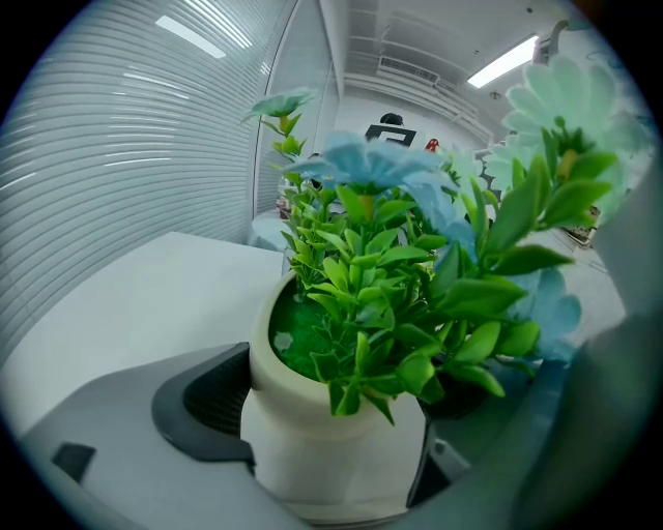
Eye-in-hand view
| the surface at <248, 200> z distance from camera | 73.4 centimeters |
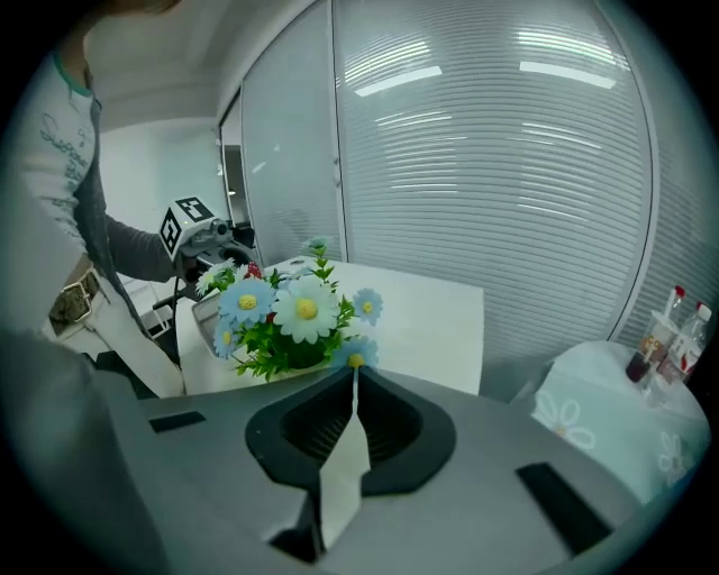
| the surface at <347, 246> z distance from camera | 77.3 centimeters |
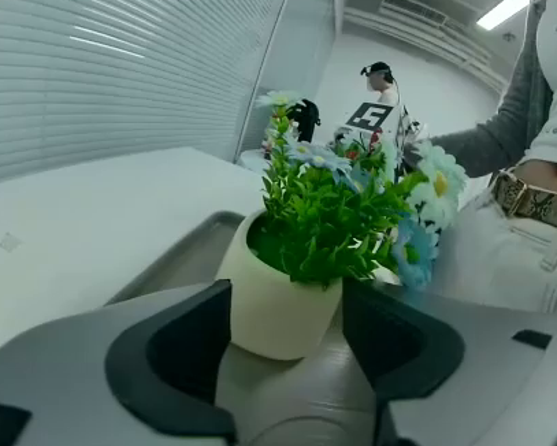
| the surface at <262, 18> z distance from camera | 67.4 centimeters |
